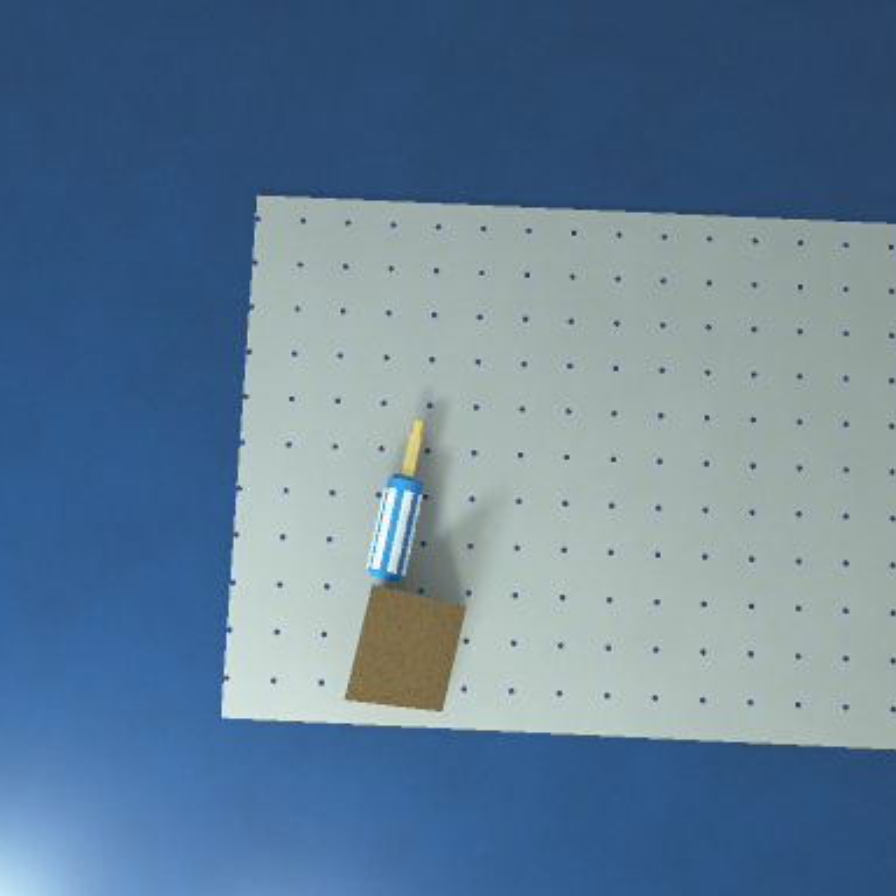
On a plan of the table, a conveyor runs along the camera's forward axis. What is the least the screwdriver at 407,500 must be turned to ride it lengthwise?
8 degrees
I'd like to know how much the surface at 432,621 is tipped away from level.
50 degrees
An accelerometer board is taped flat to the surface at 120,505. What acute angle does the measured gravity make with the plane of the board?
90 degrees
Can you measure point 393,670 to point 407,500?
0.11 m
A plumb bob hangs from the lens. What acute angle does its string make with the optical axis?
7 degrees
